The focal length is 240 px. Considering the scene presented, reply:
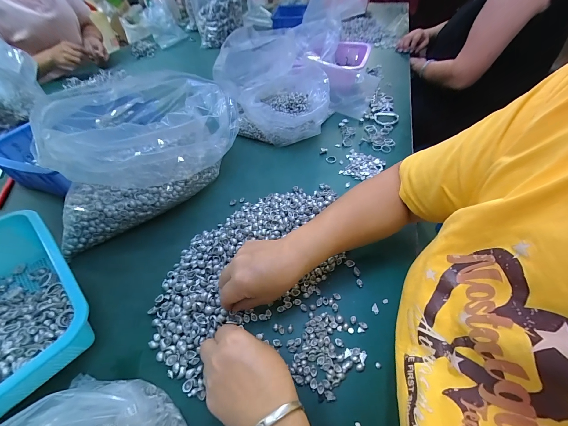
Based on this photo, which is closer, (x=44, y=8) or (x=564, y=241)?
(x=564, y=241)

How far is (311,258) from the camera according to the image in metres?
0.292

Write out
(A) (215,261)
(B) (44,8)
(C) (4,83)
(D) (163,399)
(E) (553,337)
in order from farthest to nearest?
(B) (44,8), (C) (4,83), (A) (215,261), (D) (163,399), (E) (553,337)

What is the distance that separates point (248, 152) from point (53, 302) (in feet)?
1.404

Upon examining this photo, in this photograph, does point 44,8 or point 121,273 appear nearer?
point 121,273

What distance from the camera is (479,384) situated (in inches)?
6.29

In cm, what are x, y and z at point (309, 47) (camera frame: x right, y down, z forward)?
(7.0, -46.4, 68.0)

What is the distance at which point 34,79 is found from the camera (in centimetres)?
68.9

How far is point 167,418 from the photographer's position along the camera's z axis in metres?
0.249

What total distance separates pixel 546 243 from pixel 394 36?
1.086 m

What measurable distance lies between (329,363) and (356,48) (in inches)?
32.58

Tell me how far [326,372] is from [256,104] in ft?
1.734

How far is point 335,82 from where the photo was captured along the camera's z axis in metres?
0.608

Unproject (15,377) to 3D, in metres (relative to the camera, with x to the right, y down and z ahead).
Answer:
(-0.257, 0.157, 0.232)

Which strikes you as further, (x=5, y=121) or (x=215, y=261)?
(x=5, y=121)

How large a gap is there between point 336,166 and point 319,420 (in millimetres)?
416

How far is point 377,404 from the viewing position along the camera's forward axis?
26.1 centimetres

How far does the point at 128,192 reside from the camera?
15.95 inches

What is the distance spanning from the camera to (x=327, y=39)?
648 millimetres

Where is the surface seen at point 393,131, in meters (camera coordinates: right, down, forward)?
(0.263, -0.194, 0.582)

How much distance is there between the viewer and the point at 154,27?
100.9 cm

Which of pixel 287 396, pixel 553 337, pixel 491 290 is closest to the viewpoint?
pixel 553 337

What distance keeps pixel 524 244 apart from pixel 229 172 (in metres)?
0.481
